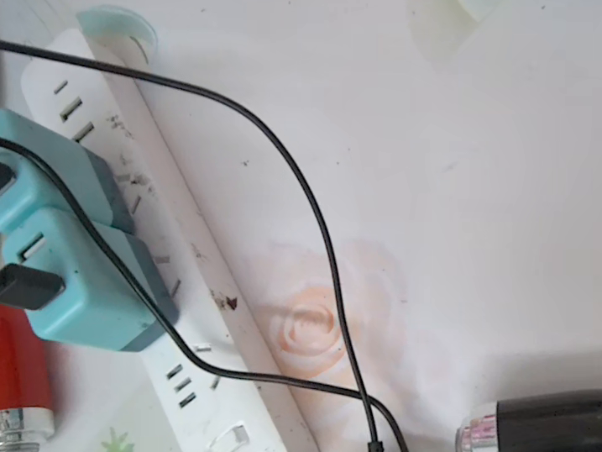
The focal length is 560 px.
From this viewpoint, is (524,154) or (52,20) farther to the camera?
(52,20)

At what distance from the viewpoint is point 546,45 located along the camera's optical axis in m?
0.230

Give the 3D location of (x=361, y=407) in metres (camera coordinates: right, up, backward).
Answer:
(0.025, -0.070, -0.228)

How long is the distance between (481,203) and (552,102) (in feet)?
0.153

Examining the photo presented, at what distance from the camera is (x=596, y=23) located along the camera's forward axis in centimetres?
22.2

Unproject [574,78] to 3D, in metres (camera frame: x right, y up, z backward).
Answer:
(0.109, 0.056, -0.220)

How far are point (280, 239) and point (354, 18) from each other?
9.8cm

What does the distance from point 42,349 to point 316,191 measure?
0.152 metres

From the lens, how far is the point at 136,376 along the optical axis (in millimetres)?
285

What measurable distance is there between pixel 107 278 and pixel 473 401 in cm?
14.0

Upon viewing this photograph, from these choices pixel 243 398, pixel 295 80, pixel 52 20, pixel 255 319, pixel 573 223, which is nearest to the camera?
pixel 573 223

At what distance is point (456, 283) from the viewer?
0.222 m

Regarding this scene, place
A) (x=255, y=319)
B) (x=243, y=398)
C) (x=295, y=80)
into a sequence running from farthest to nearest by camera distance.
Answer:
(x=295, y=80) → (x=255, y=319) → (x=243, y=398)

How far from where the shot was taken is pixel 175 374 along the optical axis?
0.798 ft

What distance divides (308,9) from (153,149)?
9.3 cm

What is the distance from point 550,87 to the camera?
0.224 m

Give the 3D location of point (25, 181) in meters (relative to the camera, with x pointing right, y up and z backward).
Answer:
(-0.092, 0.011, -0.236)

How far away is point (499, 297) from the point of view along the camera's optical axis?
21.2 cm

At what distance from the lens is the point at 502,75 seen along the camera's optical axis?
23.5cm

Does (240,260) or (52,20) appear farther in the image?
(52,20)

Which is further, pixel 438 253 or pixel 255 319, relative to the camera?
pixel 255 319

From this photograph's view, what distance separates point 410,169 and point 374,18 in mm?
69

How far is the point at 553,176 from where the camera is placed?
0.214m
